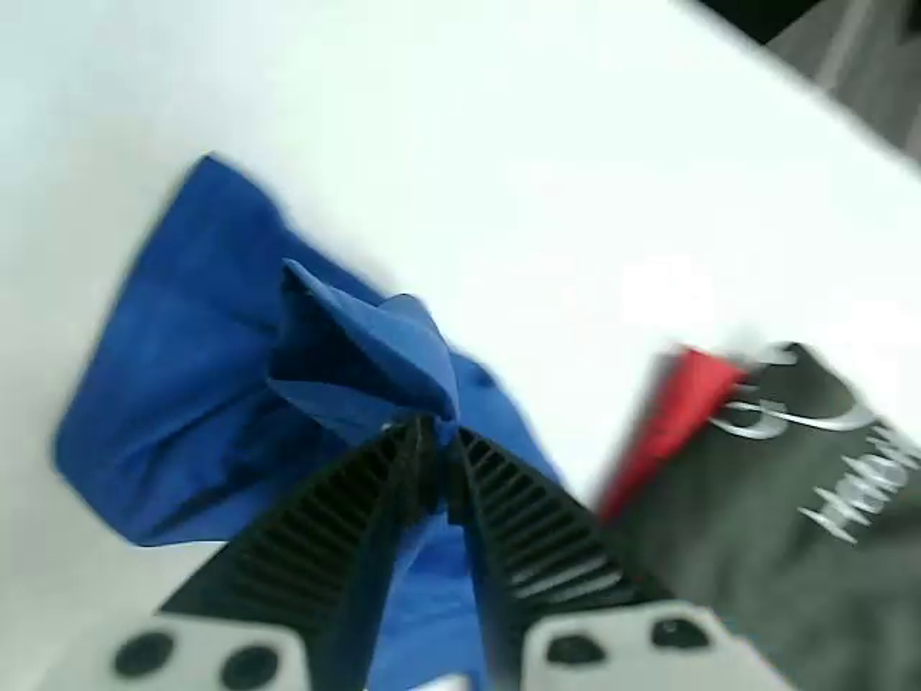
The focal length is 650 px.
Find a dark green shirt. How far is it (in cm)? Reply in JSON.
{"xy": [785, 520], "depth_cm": 27.4}
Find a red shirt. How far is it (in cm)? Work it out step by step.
Location: (677, 418)
Opposite edges: (599, 501), (719, 356)
Span in the image = sqrt((719 - 599)^2 + (501 - 356)^2) = 188 px
Actual span: about 8.7 cm
Depth = focal length * actual span / span in the image = 650 * 8.7 / 188 = 30.1 cm
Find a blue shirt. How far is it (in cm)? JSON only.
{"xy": [189, 362], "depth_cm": 27.2}
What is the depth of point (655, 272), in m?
0.322
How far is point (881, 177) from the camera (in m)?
0.356
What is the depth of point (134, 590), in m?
0.258
